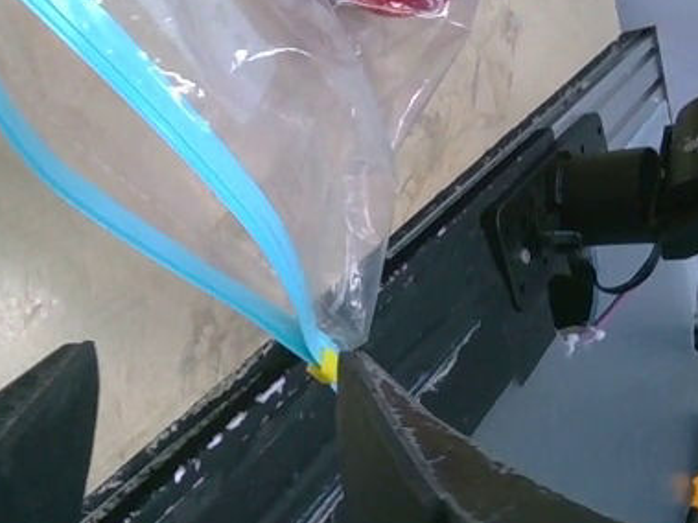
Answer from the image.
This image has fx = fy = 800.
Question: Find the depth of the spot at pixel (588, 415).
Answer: 23.7 inches

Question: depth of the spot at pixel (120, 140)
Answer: 10.8 inches

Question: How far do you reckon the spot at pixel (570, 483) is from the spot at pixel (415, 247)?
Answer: 9.6 inches

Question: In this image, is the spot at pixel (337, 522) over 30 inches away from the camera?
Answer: no

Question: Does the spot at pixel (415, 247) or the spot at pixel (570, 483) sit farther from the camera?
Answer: the spot at pixel (570, 483)

